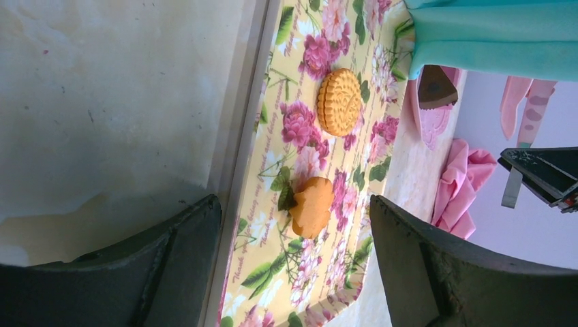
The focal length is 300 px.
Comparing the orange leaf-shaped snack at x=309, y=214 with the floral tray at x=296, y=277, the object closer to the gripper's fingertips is the orange leaf-shaped snack.
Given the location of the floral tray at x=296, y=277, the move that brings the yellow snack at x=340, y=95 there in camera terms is 1.2 in to the left, 5.3 in down and 0.9 in forward.
